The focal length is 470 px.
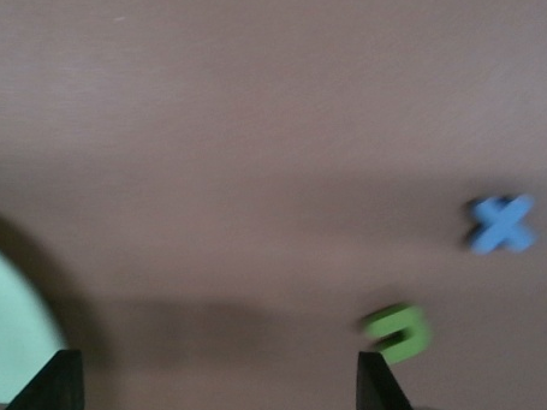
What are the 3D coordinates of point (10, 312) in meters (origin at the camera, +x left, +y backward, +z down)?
(0.128, -0.218, 0.052)

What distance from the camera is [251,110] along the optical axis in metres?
0.213

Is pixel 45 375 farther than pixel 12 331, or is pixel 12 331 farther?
pixel 12 331

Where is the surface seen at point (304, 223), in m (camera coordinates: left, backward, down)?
(-0.014, -0.220, 0.008)

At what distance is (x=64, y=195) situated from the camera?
0.216 meters

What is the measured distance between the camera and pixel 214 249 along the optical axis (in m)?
0.221

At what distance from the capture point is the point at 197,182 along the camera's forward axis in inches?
8.53

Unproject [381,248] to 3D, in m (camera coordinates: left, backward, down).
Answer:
(-0.051, -0.223, 0.020)

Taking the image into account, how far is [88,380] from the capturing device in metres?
0.229

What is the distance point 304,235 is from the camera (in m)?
0.221

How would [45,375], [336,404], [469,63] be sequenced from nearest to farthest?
[45,375], [469,63], [336,404]

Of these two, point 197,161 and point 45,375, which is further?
point 197,161

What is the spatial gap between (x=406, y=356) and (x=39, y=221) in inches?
7.34

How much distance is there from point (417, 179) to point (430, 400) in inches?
4.33

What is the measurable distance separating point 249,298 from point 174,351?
46mm

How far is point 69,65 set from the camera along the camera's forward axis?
209 mm

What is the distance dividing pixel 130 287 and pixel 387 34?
0.168 meters

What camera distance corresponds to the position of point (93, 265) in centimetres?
22.1

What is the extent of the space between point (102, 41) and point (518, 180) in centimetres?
20.1

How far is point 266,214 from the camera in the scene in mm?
219

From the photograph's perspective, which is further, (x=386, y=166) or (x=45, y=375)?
(x=386, y=166)

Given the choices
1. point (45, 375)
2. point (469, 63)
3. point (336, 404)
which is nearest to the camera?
point (45, 375)

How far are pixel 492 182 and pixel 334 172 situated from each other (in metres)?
0.073
